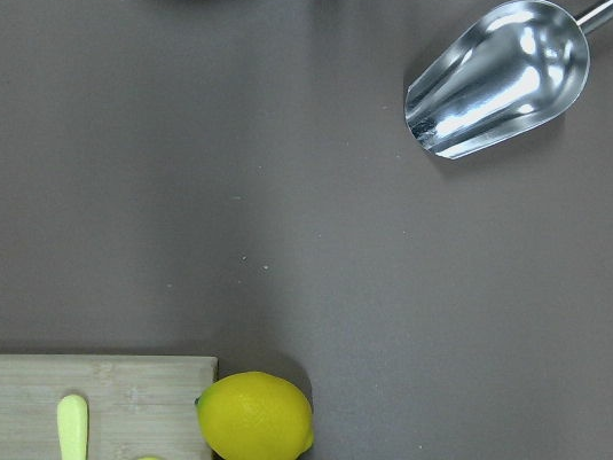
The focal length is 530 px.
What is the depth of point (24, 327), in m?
0.428
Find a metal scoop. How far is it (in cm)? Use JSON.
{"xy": [516, 69], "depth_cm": 42.0}
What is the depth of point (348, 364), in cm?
43.9
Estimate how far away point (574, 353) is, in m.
0.448
